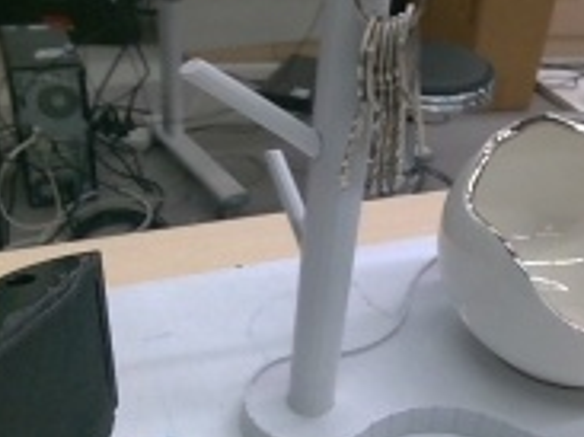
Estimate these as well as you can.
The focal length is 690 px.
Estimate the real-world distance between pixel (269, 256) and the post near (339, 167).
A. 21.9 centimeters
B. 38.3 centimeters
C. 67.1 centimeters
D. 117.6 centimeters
A. 21.9 centimeters
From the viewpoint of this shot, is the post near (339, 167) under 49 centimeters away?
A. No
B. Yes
B. Yes
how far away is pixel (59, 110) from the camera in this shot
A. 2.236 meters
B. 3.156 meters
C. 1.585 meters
C. 1.585 meters
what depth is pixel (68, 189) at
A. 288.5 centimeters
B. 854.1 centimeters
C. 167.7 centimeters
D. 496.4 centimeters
C. 167.7 centimeters
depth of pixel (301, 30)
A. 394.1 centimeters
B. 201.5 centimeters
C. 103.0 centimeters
B. 201.5 centimeters
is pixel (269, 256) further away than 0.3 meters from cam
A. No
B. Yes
B. Yes
